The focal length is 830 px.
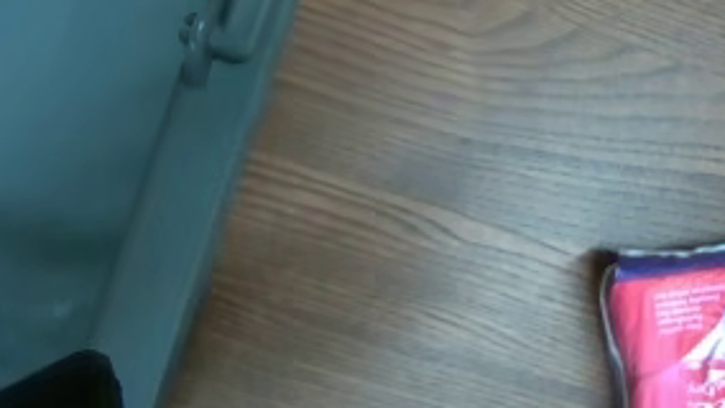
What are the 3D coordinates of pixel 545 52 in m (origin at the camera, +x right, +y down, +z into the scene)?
(0.104, -0.086, 0.460)

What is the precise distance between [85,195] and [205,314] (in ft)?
0.28

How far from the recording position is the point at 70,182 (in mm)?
465

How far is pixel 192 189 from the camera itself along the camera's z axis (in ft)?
0.79

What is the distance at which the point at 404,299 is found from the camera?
1.512 ft

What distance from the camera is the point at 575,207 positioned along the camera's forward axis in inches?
18.03

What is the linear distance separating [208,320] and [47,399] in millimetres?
378

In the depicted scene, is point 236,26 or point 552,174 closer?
point 236,26

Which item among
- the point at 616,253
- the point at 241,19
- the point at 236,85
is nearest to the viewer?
the point at 241,19

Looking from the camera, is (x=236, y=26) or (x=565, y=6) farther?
(x=565, y=6)

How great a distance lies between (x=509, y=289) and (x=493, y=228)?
3.5 cm

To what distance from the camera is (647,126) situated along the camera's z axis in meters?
0.46

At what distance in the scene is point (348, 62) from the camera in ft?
1.52

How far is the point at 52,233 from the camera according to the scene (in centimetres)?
46.4

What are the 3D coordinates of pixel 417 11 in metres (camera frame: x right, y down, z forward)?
(0.031, -0.108, 0.463)

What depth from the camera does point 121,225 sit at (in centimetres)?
45.8

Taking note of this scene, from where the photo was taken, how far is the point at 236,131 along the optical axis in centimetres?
23.7

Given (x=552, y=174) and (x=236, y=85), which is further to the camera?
(x=552, y=174)

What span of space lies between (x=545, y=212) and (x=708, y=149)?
0.342 ft

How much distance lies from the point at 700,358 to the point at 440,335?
139 millimetres

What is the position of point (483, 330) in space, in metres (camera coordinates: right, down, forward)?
(0.067, 0.069, 0.459)

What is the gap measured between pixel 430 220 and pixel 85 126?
0.604 ft

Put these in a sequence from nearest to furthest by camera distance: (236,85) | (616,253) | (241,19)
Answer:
(241,19) → (236,85) → (616,253)
